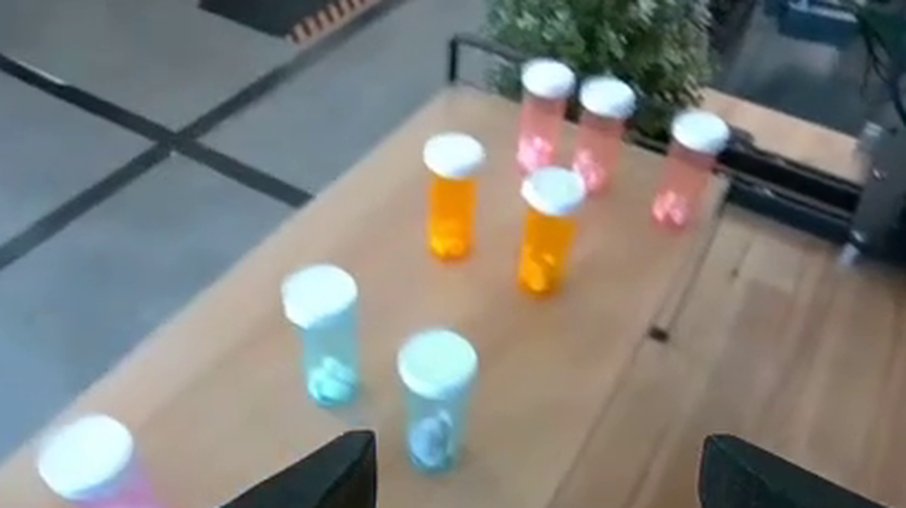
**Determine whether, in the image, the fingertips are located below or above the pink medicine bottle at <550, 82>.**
below

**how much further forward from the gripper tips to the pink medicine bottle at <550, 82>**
31.6 centimeters

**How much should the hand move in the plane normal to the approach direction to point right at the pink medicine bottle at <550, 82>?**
2.3 centimeters to the right; 5.7 centimeters up

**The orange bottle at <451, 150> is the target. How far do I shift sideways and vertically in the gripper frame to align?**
2.8 centimeters to the left; 2.7 centimeters up

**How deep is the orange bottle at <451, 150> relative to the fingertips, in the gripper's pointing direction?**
24.7 centimeters

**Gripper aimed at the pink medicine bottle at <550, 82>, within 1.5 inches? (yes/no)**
no

